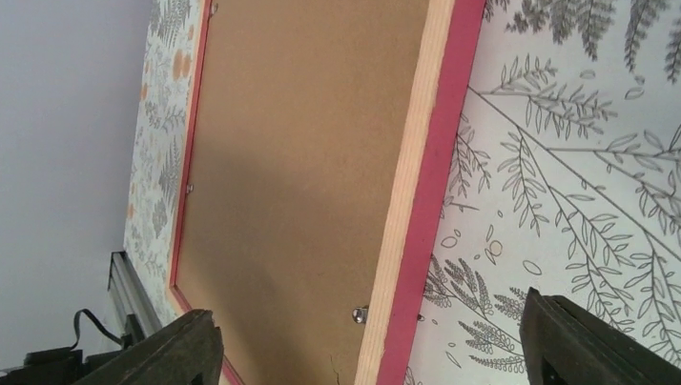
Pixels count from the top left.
- At what distance from the camera does the point at (661, 307) appear?
- 0.117 metres
- Guess how far the point at (431, 308) is from the lens.
- 0.188 metres
- I'm trying to tell which is farther from the camera, the point at (82, 157) or the point at (400, 171).
- The point at (82, 157)
- Check whether the point at (635, 131) lies at a greater depth than the point at (511, 359).
- No
- Guess how far the point at (55, 151) is from the lens.
- 0.710 metres
- How far is the point at (661, 307) to the point at (82, 157)?
- 0.828 metres
